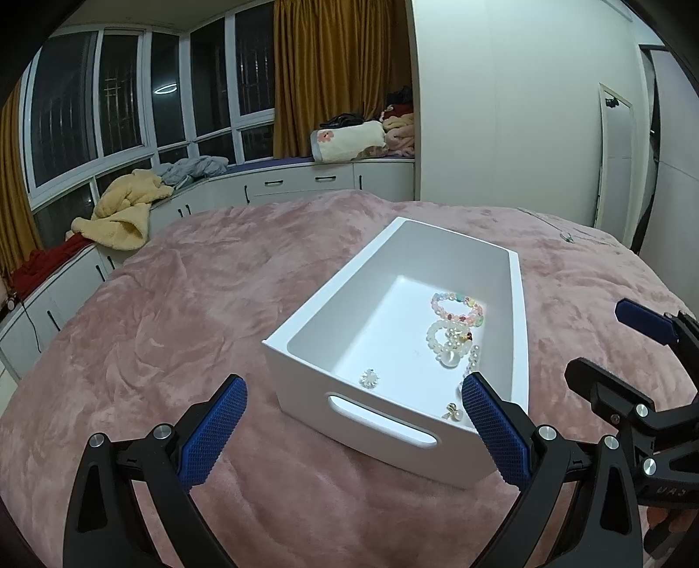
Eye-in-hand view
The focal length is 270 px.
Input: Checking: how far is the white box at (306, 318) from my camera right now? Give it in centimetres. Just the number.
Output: 20
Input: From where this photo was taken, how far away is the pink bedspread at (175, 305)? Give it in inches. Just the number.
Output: 17
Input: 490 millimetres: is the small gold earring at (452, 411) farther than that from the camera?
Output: No
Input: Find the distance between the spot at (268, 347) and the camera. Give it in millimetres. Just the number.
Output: 177
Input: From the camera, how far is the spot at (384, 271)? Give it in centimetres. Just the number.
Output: 35
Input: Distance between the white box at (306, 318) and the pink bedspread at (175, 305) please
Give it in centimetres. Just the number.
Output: 38
